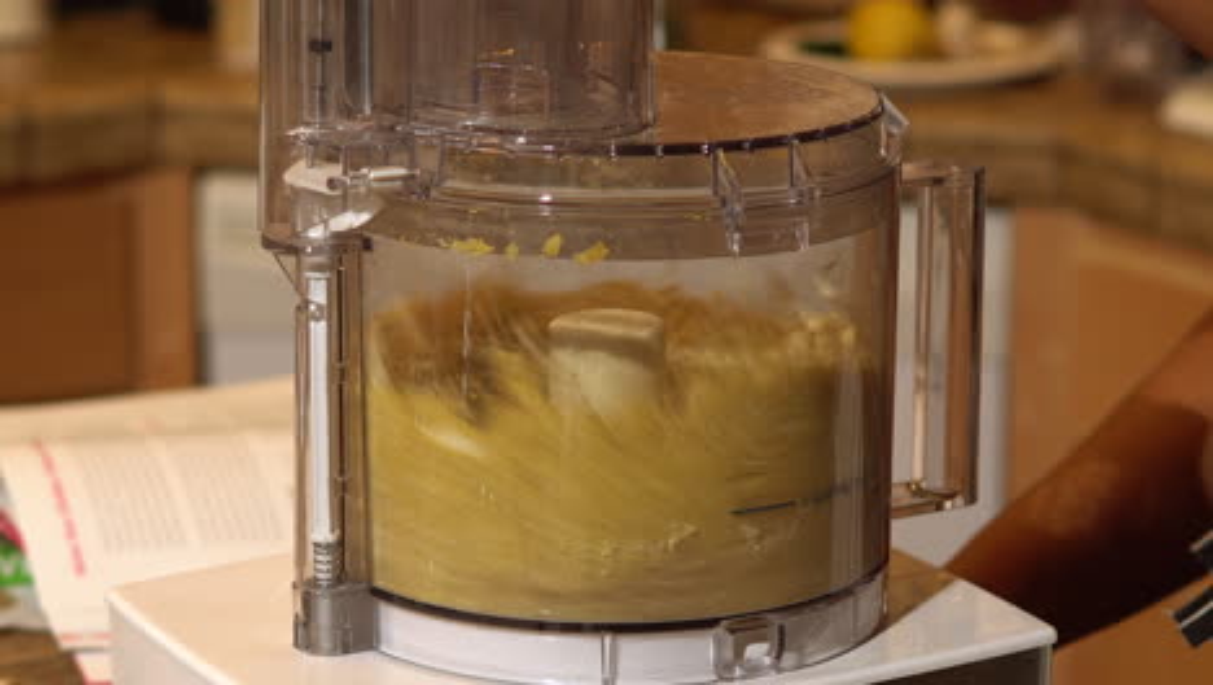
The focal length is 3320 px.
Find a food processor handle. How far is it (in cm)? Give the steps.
Position in the image: (944, 338)
Edges: (939, 509), (952, 167)
Span in pixels = √((952 − 939)² + (509 − 167)²) = 342 px
Real span ≈ 11.7 cm
Distance from the camera = focal length × real span / span in pixels = 3320 × 11.7 / 342 = 113.6 cm
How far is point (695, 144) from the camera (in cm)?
104.3
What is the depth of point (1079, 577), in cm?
127.1
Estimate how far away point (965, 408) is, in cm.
113.9
